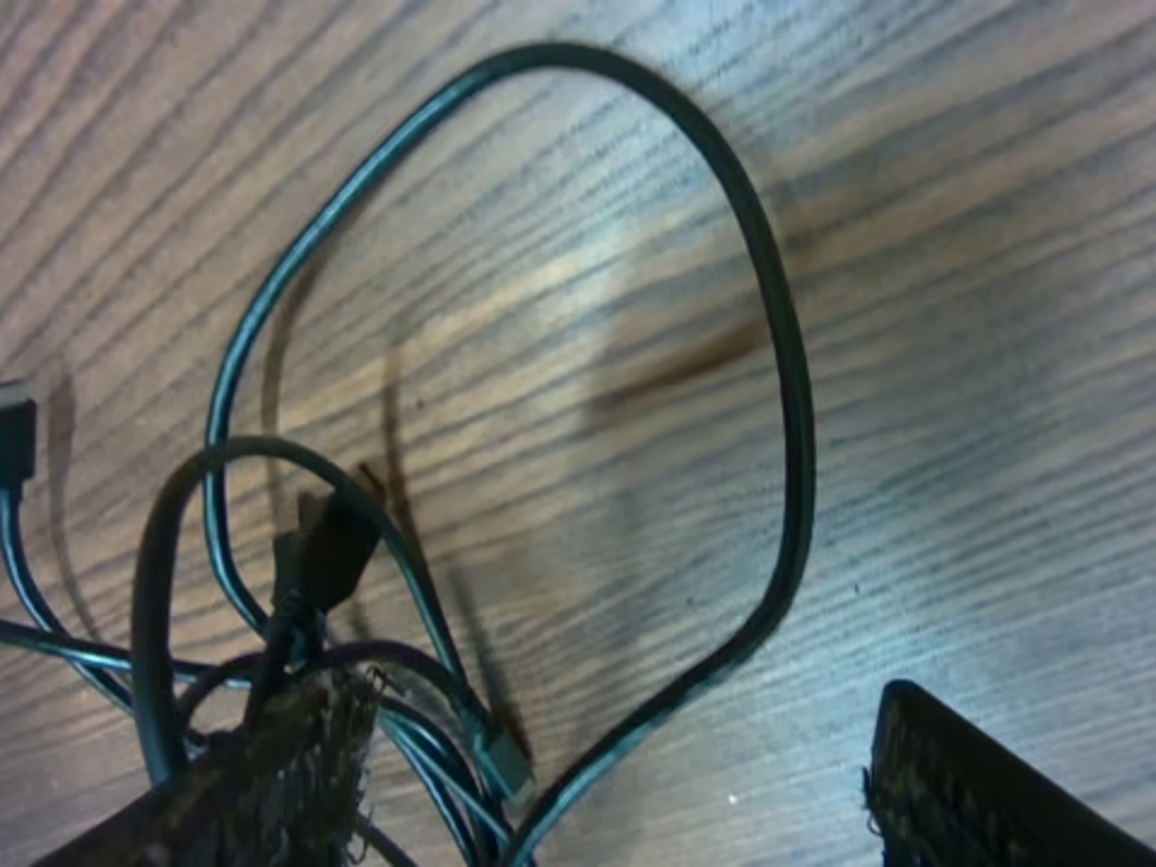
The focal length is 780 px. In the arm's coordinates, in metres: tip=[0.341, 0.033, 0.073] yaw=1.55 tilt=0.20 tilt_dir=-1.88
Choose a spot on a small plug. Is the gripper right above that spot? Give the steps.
Small plug: at (6, 413)
Spot straight below the gripper: (702, 456)
Error right in the image ≈ -0.179 m
Error up in the image ≈ -0.001 m
Image right, in the arm's axes = (cos(yaw), sin(yaw)) = (cos(1.55), sin(1.55)) = (0.021, 1.000)
Image up, in the arm's axes = (-sin(yaw), cos(yaw)) = (-1.000, 0.021)
Move = error right × image right + error up × image up = -0.179 × (0.021, 1.000) + (-0.001) × (-1.000, 0.021) = (-0.003, -0.179) m
Target = tip + move = (0.341, 0.033) + (-0.003, -0.179) = (0.338, -0.146) m
Length of the move = √((-0.003)² + (-0.179)²) = 0.179 m
Lined up (within 0.02 m)? 0.179 ≥ 0.02, so no
